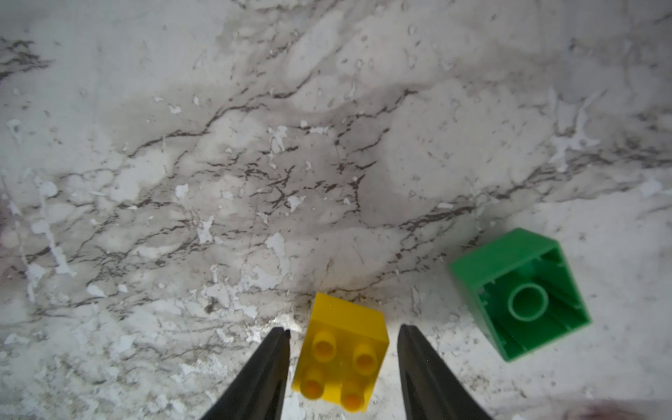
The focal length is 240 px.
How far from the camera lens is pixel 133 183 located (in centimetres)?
10.3

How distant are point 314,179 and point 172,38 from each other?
0.251 ft

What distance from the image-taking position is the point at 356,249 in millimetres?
104

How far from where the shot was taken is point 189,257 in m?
0.107

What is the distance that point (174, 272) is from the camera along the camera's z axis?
109 mm

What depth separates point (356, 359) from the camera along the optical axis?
0.087 metres

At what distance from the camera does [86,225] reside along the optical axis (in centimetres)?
10.7

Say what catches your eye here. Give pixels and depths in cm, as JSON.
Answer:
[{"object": "green brick", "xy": [519, 295], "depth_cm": 8.8}, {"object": "yellow brick", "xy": [341, 361], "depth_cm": 9.1}]

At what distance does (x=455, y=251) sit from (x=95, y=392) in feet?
0.625

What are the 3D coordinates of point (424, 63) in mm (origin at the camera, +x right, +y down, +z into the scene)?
(34, -53, 92)

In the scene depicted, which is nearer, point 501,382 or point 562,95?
point 562,95

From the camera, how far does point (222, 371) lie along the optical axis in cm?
11.6

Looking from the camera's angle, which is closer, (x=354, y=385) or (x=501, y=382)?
(x=354, y=385)

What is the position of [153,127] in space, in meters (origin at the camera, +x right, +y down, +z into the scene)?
(-0.078, -0.032, 0.099)

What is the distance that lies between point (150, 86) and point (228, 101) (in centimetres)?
3.3

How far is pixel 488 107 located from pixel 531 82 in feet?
0.059

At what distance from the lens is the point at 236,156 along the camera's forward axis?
0.100m
